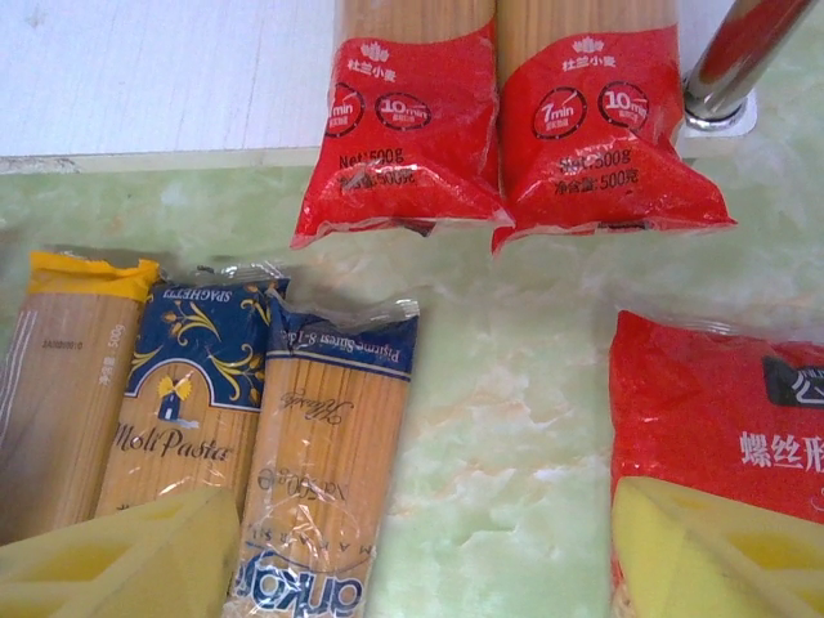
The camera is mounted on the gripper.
<question>If I nudge the spaghetti pack horizontally to decrease its separation from the gripper, does it move right or left?</question>
<answer>right</answer>
<question>Would a rule saying the gripper must be to the left of the spaghetti pack, in the camera's view, be satisfied?</question>
<answer>no</answer>
